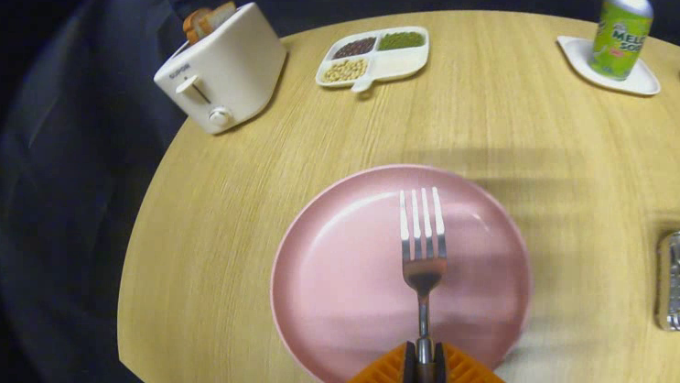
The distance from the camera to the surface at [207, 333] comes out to 28.5 cm.
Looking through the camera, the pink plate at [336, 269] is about 25.1 cm away.
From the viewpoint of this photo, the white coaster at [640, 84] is 21.8 cm away.
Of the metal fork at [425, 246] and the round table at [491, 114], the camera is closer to the metal fork.
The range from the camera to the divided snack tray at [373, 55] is 39.5 cm.
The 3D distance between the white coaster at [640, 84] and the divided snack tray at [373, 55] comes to 37.7 cm.
